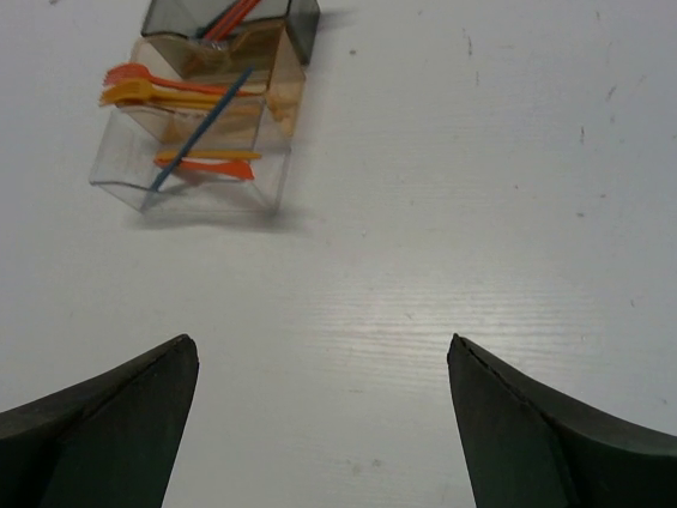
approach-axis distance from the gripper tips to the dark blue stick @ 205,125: 28.7 centimetres.
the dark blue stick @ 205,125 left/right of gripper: Left.
